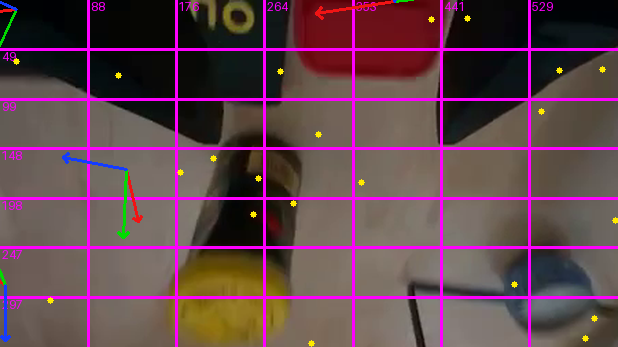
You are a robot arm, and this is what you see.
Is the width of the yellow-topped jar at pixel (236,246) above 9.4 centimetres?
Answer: no
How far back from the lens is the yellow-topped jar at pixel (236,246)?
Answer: 18.0 centimetres
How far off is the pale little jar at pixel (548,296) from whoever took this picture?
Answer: 30.5 centimetres
